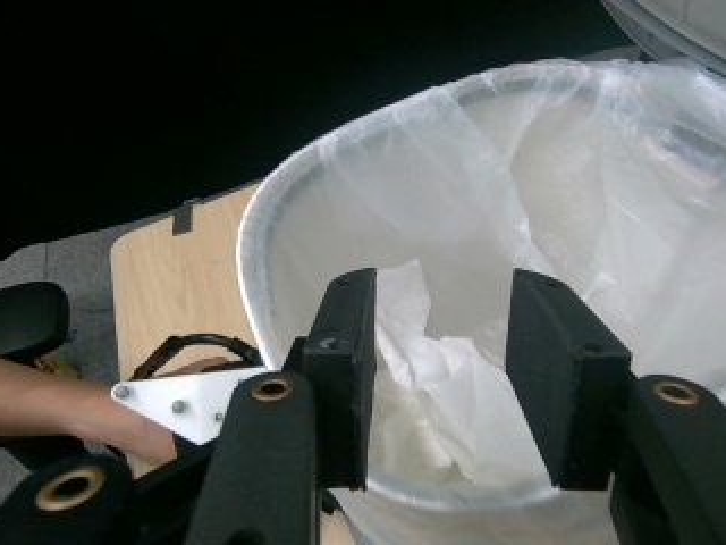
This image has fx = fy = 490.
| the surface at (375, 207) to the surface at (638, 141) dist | 0.127 meters |
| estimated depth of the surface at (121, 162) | 1.241 meters |
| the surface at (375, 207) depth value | 0.250 meters |
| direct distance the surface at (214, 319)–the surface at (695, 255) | 0.405 meters |
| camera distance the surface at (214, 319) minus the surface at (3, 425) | 0.120 meters |
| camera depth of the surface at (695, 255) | 0.217 meters |
